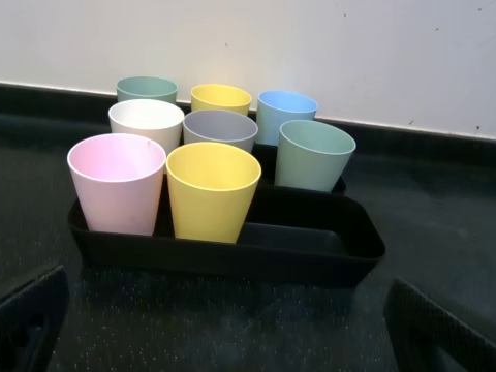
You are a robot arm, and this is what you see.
For a two-finger grasp, how wide is the yellow cup at (212,190)?
6.5 centimetres.

Jaw opening for the pink cup at (118,183)?
6.5 centimetres.

How far is the pink cup at (118,183) from where the picture was taken?
23.6 centimetres.

